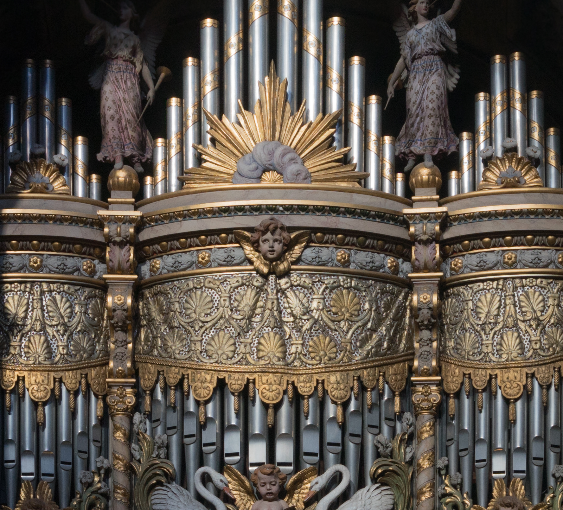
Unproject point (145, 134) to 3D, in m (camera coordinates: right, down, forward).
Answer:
(-1.02, -0.91, 23.75)

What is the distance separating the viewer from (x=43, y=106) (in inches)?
938

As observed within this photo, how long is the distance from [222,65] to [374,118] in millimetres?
1224

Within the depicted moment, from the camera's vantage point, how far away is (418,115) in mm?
23512

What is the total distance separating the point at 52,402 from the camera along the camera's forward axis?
75.9 feet

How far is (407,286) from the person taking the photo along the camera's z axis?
23.3 m

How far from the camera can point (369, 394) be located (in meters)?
23.1

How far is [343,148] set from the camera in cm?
2355

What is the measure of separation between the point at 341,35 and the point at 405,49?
0.54 meters

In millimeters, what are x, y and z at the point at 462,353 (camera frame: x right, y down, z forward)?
(1326, 723, 23134)

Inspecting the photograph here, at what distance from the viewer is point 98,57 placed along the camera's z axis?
78.7 ft

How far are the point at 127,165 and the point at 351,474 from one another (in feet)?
9.49

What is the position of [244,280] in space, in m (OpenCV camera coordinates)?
(-0.27, 0.19, 23.12)

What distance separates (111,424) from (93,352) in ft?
1.84

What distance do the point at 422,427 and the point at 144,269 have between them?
237 centimetres

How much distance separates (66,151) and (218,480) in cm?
281

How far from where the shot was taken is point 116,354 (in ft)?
75.6

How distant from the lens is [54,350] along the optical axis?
912 inches
